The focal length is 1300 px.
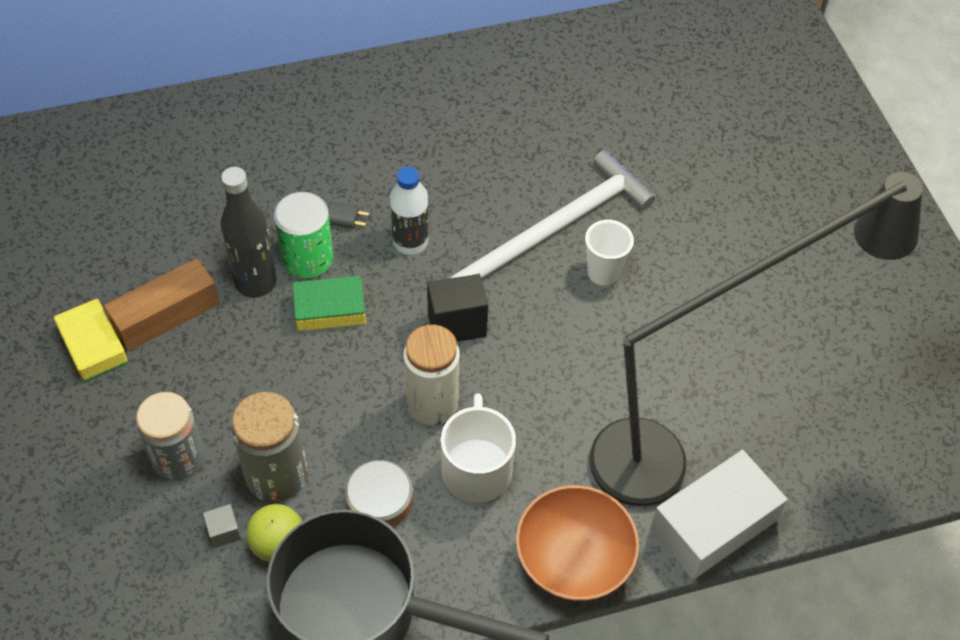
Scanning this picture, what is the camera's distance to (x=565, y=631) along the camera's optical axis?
2516 millimetres

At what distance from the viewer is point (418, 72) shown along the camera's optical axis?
2.081 m

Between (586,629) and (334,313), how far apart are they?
1.036 m

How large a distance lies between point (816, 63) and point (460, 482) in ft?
3.183

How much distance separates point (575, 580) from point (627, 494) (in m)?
0.132

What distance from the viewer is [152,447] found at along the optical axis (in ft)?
5.252

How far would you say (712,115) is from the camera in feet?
6.709

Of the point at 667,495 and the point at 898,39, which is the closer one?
the point at 667,495

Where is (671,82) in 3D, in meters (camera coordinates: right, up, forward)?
(0.306, 0.380, 2.082)

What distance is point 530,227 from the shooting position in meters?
1.915

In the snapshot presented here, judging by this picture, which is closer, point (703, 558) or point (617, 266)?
point (703, 558)

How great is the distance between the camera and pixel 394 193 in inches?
70.76

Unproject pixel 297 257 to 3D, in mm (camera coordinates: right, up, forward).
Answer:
(-254, 87, 1810)

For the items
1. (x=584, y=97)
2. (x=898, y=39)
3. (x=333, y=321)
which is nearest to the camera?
(x=333, y=321)

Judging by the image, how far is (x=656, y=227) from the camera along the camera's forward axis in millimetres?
1920

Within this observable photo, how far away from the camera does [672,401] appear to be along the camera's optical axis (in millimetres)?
1758

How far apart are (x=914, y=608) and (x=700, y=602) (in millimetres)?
422
